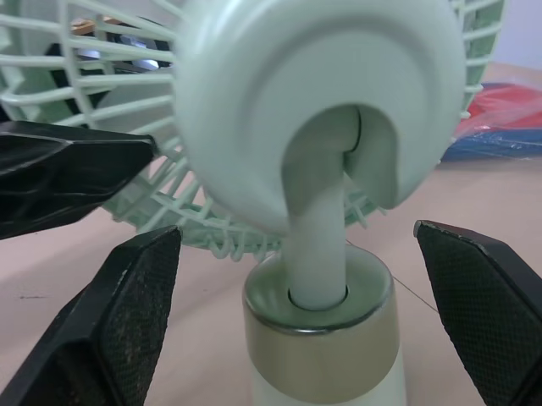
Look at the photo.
- Between point (152, 359) and point (283, 373), what's closest to the camera? Answer in JSON.
- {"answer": "point (152, 359)"}
- Guess how far point (41, 145) is from the lens. (in inches) Roughly is fine. Answer in JSON.
- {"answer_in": 3}
- How far is point (137, 362) located from point (41, 145) (inches)? Roughly is fine. Answer in JSON.
- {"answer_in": 2}
- What distance is point (165, 303) from the camera at (inches)? Roughly is fine. Answer in JSON.
- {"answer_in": 3}
